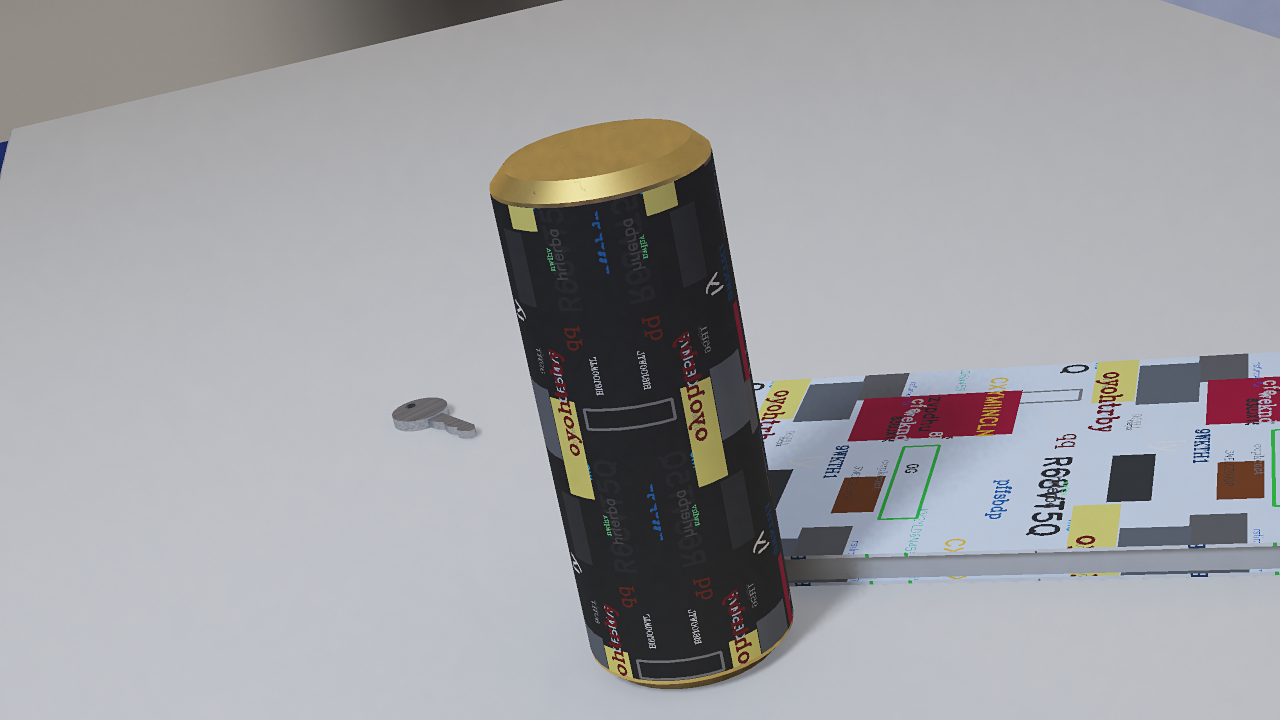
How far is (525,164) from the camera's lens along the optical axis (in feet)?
1.52

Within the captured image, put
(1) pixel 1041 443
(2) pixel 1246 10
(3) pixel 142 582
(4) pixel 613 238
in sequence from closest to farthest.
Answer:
1. (4) pixel 613 238
2. (1) pixel 1041 443
3. (3) pixel 142 582
4. (2) pixel 1246 10

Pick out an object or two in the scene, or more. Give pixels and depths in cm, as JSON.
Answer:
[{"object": "can", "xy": [646, 398], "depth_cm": 45.9}]

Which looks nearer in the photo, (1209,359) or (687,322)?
(687,322)

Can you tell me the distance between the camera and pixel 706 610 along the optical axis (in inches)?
18.91

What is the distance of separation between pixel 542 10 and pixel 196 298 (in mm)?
504

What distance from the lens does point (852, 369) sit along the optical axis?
0.66 m

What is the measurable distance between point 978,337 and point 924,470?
0.12 m

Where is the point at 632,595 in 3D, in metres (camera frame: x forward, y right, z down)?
(0.481, -0.002, 0.057)

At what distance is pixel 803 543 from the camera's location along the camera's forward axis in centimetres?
53.2

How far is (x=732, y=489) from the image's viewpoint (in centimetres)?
47.5

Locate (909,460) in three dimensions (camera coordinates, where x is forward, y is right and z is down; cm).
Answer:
(56.7, 7.7, 2.9)

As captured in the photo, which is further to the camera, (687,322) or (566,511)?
(566,511)

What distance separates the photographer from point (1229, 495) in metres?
0.51

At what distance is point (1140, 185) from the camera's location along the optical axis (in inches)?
30.50

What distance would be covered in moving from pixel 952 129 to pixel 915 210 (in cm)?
10.7

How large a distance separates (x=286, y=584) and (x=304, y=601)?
0.01m

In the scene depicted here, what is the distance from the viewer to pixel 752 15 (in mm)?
1178
